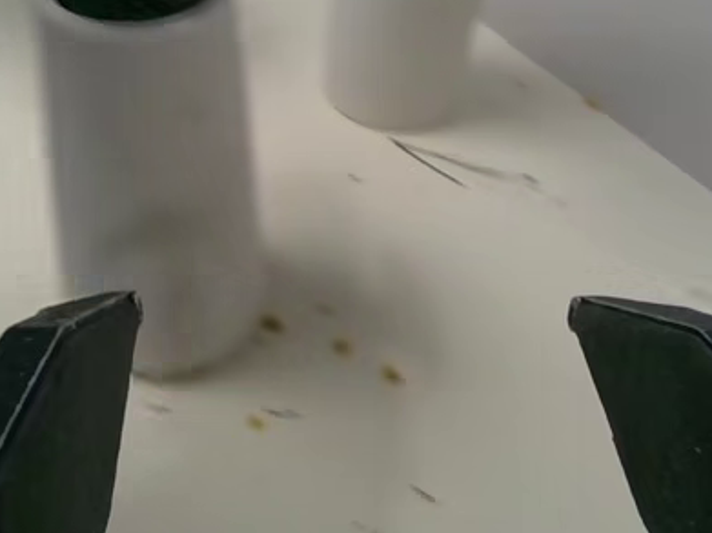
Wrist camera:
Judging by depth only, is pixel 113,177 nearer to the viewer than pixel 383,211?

Yes

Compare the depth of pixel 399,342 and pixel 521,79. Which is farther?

pixel 521,79

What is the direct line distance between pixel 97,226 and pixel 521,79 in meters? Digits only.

0.313

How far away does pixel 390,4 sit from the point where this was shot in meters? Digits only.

0.345

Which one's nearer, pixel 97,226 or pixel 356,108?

pixel 97,226

